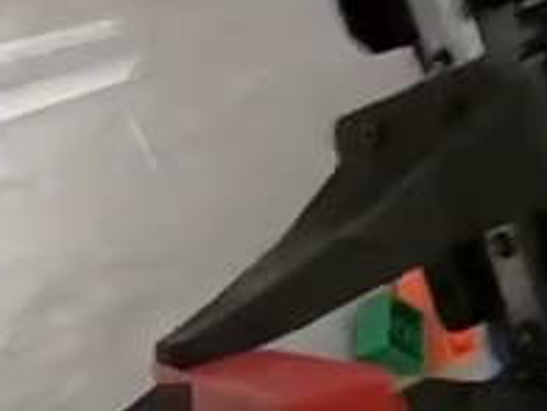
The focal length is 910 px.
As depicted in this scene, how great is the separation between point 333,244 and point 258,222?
257 millimetres

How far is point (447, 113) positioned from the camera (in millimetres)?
177

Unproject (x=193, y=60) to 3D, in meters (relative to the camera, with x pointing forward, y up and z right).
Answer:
(0.433, 0.068, -0.039)

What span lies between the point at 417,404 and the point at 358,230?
51mm

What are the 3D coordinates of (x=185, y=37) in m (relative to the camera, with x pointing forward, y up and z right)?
(0.434, 0.079, -0.043)

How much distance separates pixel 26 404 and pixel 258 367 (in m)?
0.180

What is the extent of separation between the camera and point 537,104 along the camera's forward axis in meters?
0.168

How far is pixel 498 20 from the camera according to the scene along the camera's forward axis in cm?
18.6

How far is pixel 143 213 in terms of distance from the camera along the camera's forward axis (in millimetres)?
374

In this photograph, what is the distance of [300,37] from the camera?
1.668ft

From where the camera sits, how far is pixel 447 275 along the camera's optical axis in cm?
21.5

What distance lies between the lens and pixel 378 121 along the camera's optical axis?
192mm

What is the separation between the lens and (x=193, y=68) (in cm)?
43.1

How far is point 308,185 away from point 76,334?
0.565ft

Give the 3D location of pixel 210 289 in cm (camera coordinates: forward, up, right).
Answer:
(38.6, -3.6, -2.7)

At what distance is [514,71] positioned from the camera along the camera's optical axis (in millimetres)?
168
